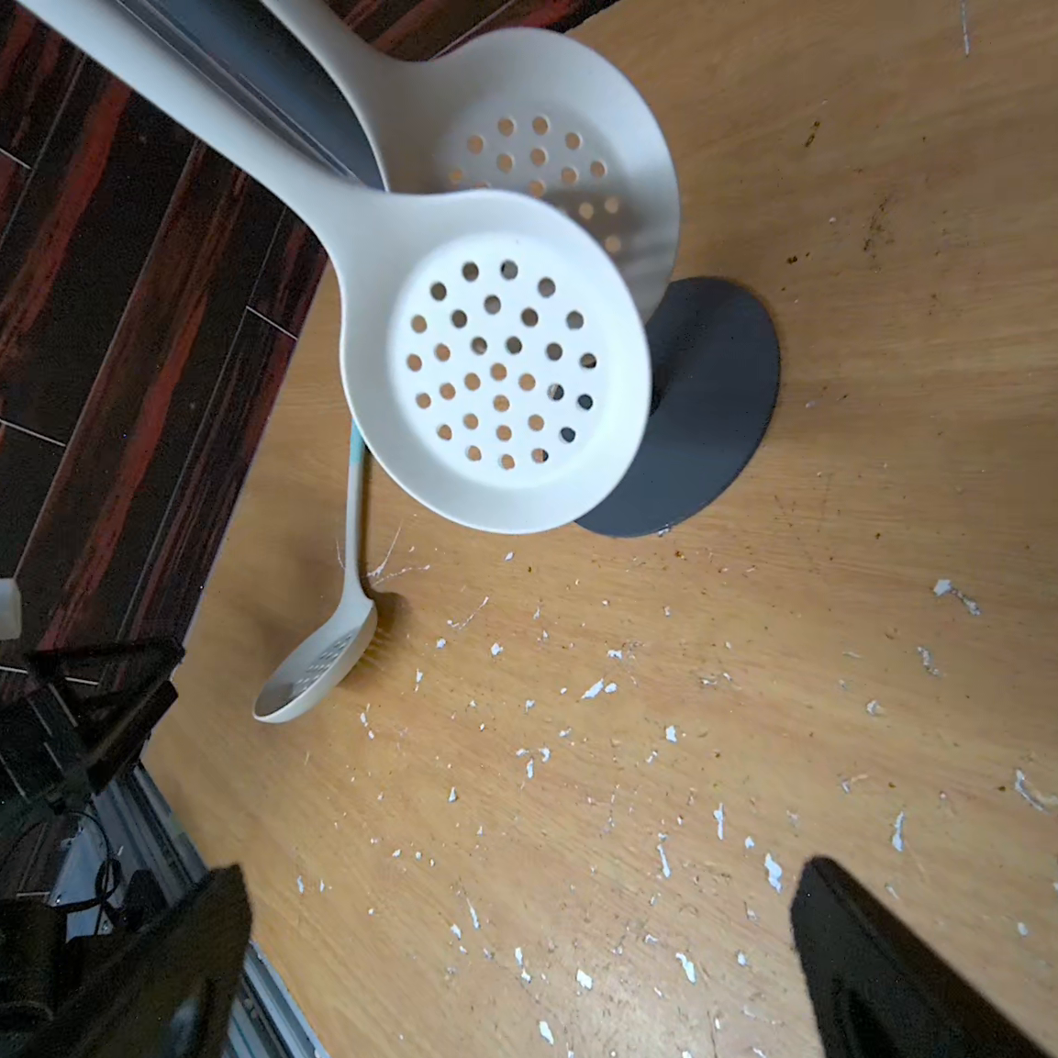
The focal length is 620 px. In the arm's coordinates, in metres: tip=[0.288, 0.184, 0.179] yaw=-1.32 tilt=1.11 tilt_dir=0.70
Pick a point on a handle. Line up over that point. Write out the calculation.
Handle: at (148, 74)
Going straight down, the gripper lands at: (840, 893)
Offset right in the image ≈ -0.055 m
Offset up in the image ≈ 0.169 m
Image right, in the arm's axes = (cos(yaw), sin(yaw)) = (cos(-1.32), sin(-1.32)) = (0.248, -0.969)
Image up, in the arm's axes = (-sin(yaw), cos(yaw)) = (0.969, 0.248)
Move = offset right * image right + offset up * image up = -0.055 * (0.248, -0.969) + 0.169 * (0.969, 0.248) = (0.150, 0.095) m
Goal = tip + move = (0.288, 0.184) + (0.150, 0.095) = (0.438, 0.279) m
Distance to move = sqrt(0.150^2 + 0.095^2) = 0.178 m
Lined up already (within 0.02 m)? 0.178 >= 0.02, so no
